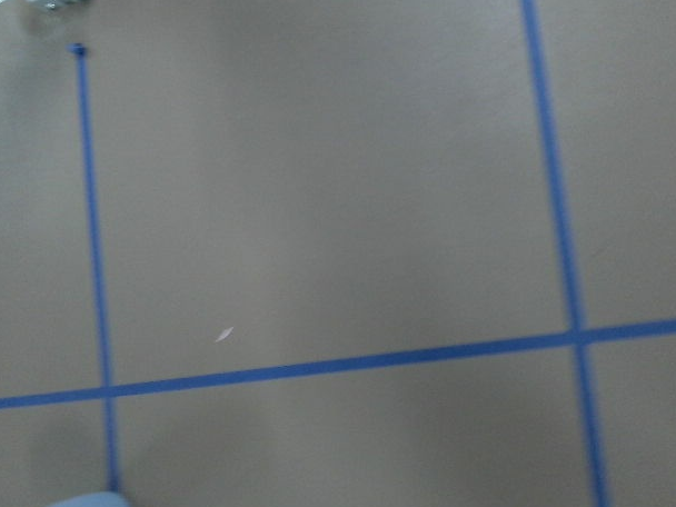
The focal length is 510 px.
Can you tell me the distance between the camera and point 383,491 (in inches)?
15.33

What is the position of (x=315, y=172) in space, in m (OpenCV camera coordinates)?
(-0.019, -0.066, 0.417)

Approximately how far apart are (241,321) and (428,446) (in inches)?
6.95

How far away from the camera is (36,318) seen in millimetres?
480

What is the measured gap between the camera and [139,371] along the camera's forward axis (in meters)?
0.449

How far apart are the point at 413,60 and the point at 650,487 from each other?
1.142 feet

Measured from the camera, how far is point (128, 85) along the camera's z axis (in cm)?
46.8

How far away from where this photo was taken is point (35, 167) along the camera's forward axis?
491 millimetres

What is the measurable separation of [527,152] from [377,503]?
0.285 metres

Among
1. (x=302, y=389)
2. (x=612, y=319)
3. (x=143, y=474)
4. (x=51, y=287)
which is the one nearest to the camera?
(x=612, y=319)

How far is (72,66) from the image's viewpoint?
1.594 ft

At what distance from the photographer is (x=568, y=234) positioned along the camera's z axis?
0.367 metres

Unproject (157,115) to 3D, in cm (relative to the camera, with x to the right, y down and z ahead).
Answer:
(-16.2, -12.4, 45.9)

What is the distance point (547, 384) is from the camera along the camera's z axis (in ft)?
1.198

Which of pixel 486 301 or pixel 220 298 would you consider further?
pixel 220 298

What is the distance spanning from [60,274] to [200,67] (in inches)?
9.07

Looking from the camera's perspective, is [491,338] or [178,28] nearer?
[491,338]

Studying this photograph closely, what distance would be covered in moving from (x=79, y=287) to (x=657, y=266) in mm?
471

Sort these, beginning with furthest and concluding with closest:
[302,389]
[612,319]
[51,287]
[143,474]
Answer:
[51,287] → [143,474] → [302,389] → [612,319]

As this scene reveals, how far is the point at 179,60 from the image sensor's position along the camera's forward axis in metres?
0.456

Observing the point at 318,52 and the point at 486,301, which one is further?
the point at 318,52

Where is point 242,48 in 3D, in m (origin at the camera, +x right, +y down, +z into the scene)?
(-0.082, -0.176, 0.440)

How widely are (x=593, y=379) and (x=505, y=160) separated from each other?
16.7 centimetres
